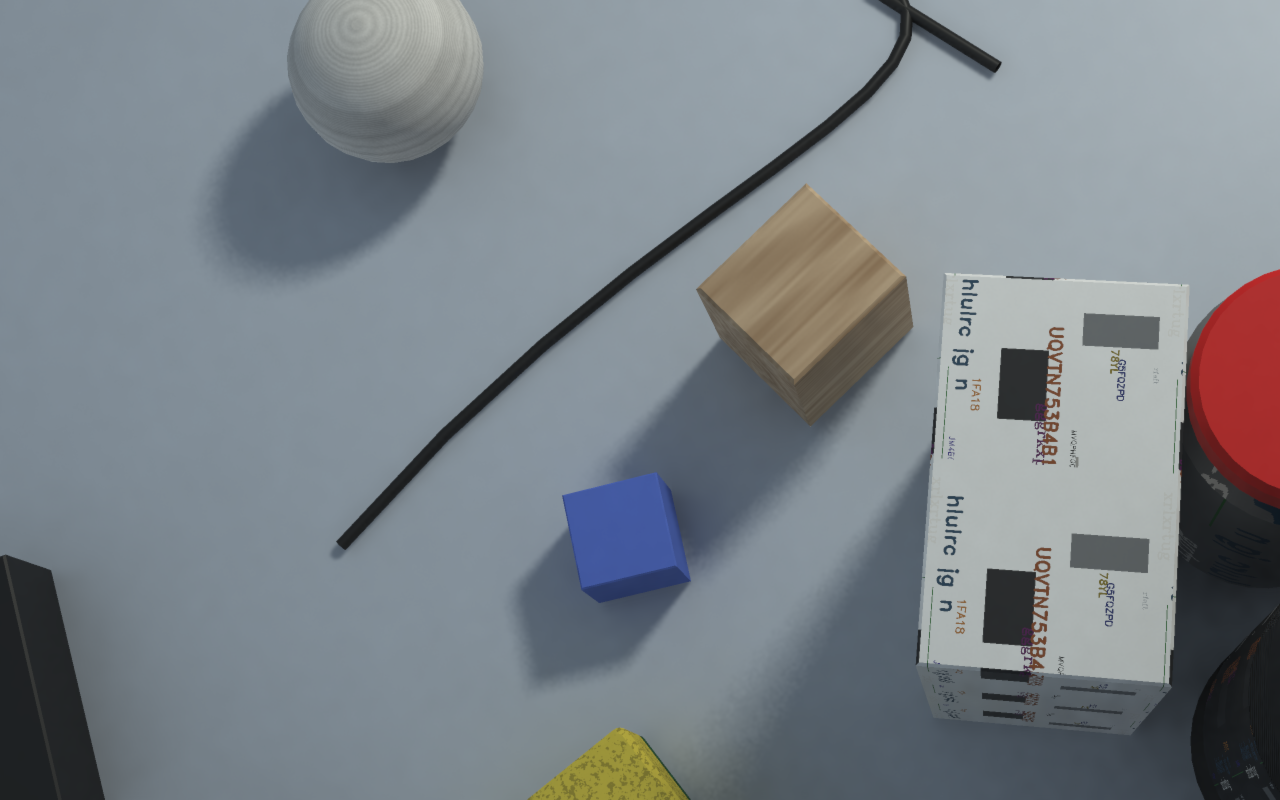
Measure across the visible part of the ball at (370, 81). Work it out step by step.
Physical size ≈ 6.4 cm
Opposite edges: (289, 81), (481, 81)
Apparent size = 481 - 289 = 192 px
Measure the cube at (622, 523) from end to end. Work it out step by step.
Physical size ≈ 3.7 cm
Opposite edges: (613, 483), (638, 593)
Apparent size = sqrt((638 - 613)^2 + (593 - 483)^2) = 113 px
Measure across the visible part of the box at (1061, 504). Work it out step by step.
Physical size ≈ 6.1 cm
Opposite edges: (928, 498), (1179, 510)
Apparent size = sqrt((1179 - 928)^2 + (510 - 498)^2) = 251 px
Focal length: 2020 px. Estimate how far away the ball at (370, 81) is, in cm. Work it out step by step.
Depth = focal length * physical size / apparent size = 2020 * 6.4 / 192 = 67.3 cm
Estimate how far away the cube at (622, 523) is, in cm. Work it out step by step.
Depth = focal length * physical size / apparent size = 2020 * 3.7 / 113 = 66.1 cm
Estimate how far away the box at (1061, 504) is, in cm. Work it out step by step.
Depth = focal length * physical size / apparent size = 2020 * 6.1 / 251 = 49.1 cm
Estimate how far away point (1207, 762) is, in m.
0.587
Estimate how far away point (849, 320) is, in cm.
61.8
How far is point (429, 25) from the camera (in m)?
0.666
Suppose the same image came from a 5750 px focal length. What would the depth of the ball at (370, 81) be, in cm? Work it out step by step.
Depth = focal length * physical size / apparent size = 5750 * 6.4 / 192 = 191.7 cm
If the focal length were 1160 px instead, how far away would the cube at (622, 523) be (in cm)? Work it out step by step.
Depth = focal length * physical size / apparent size = 1160 * 3.7 / 113 = 38.0 cm
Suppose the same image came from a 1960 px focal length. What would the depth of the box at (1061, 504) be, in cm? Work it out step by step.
Depth = focal length * physical size / apparent size = 1960 * 6.1 / 251 = 47.6 cm
